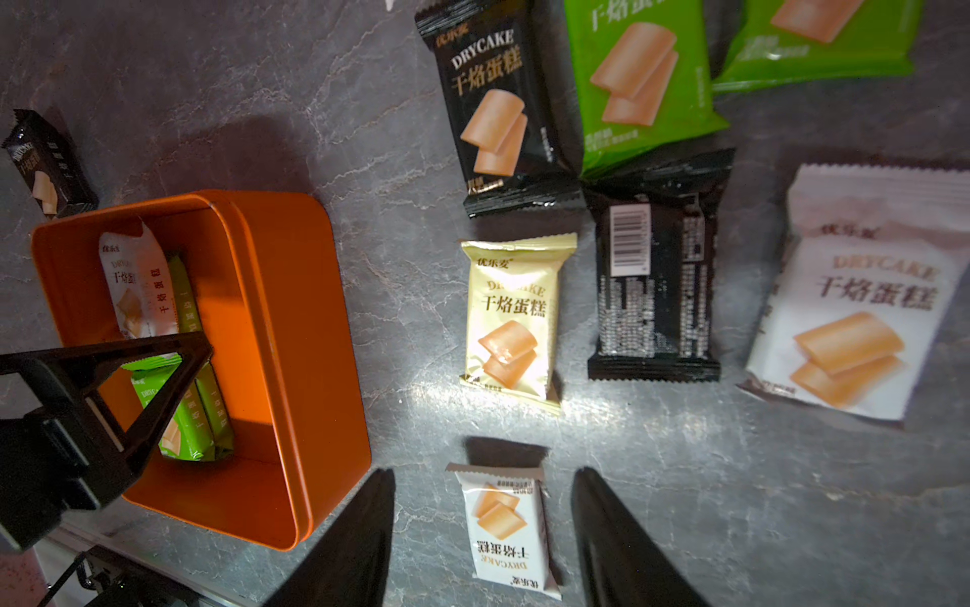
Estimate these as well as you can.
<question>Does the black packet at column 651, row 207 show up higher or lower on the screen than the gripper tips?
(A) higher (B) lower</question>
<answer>(A) higher</answer>
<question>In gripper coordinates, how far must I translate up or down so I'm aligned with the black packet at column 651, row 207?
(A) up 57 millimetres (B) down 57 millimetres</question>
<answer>(A) up 57 millimetres</answer>
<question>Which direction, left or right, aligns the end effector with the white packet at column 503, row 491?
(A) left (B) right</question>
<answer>(B) right</answer>
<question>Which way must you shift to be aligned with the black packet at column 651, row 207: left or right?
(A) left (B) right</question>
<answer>(B) right</answer>
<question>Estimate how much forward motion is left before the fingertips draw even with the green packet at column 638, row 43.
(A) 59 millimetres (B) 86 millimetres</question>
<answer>(B) 86 millimetres</answer>
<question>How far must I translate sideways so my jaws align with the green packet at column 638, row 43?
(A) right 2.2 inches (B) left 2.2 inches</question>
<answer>(A) right 2.2 inches</answer>
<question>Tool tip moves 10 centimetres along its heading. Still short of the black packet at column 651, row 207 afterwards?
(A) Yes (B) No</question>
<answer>(B) No</answer>
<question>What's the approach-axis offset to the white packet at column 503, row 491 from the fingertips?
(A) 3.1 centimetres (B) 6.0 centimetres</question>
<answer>(B) 6.0 centimetres</answer>
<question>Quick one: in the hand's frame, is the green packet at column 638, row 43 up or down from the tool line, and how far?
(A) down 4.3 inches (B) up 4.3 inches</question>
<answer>(B) up 4.3 inches</answer>
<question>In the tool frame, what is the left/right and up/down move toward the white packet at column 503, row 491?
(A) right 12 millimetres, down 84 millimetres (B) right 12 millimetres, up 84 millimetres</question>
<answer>(A) right 12 millimetres, down 84 millimetres</answer>
